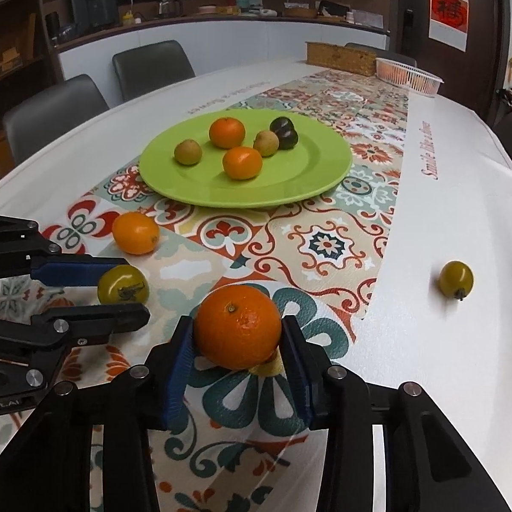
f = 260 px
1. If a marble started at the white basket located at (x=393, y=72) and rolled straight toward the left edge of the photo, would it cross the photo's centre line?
Yes
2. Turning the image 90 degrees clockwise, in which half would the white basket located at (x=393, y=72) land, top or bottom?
Bottom
